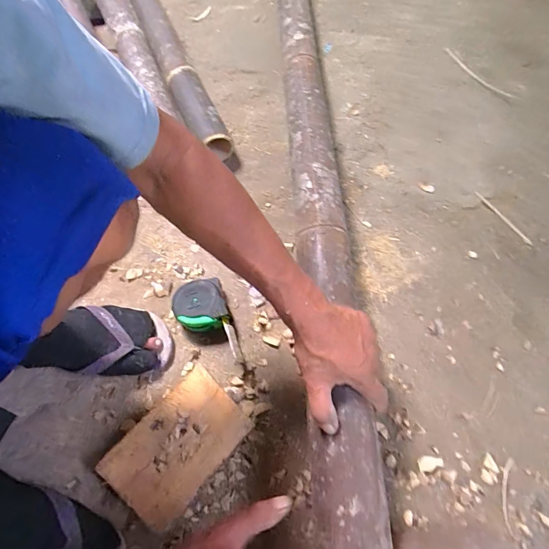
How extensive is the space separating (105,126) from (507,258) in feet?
2.056

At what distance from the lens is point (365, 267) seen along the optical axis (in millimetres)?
622

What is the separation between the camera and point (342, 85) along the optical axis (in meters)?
0.826

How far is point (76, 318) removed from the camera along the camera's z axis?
555 mm

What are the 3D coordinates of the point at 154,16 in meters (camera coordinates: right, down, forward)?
(-0.269, -0.584, 0.837)

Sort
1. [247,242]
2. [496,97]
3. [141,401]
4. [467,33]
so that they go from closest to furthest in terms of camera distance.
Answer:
1. [247,242]
2. [141,401]
3. [496,97]
4. [467,33]

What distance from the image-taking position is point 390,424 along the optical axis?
20.01 inches

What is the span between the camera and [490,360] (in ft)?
1.761

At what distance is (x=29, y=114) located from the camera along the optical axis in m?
0.233

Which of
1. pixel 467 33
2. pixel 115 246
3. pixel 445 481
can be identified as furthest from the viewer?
pixel 467 33

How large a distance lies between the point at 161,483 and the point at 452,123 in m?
0.809

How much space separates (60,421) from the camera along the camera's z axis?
0.532m

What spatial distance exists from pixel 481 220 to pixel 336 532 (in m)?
0.546

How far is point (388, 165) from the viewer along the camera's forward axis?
712 millimetres

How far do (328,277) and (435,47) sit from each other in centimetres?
79.3

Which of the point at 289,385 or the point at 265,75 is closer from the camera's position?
the point at 289,385

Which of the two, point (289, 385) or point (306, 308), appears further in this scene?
point (289, 385)

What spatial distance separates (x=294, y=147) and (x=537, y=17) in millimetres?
760

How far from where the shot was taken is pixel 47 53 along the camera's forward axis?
0.221m

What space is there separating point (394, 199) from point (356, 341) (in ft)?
1.193

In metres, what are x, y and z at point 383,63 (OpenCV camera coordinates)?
(0.255, -0.490, 0.836)

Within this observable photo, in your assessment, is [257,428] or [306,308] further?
[257,428]

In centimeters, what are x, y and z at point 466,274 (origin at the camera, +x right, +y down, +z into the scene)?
(32.1, -0.1, 60.1)
